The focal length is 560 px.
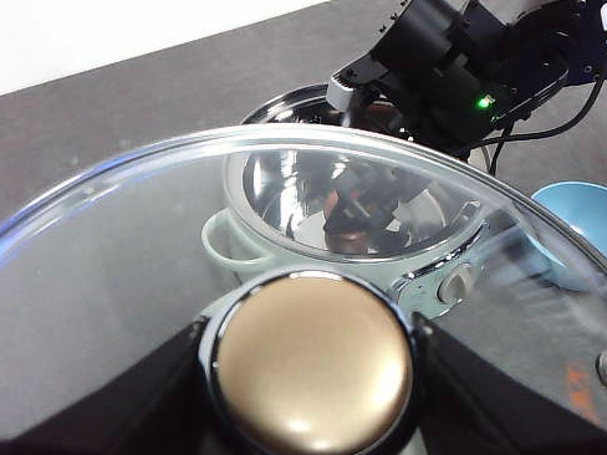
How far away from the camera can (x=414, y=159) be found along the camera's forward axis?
0.19 m

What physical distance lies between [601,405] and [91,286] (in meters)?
0.15

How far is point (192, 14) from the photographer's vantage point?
893mm

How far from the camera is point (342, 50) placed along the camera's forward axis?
2.853ft

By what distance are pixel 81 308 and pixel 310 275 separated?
0.09 meters

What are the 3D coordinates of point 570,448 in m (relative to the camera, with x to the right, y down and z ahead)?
(0.031, 0.026, 0.067)

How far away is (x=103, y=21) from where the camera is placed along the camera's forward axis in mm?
836

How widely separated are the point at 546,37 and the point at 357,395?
1.078 ft

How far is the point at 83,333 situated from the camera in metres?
0.17

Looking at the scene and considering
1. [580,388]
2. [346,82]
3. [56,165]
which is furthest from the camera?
[56,165]

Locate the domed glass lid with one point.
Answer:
(128, 256)

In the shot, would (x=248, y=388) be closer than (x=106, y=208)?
Yes

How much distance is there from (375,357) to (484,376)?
19mm

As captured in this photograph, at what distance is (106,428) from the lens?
0.08 m

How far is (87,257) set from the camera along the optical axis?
0.576 ft

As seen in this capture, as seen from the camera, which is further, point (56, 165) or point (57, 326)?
point (56, 165)

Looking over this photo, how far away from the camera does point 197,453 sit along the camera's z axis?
114 mm

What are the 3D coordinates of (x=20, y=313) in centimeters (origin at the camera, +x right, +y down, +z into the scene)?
(-8.1, 2.5, 16.4)
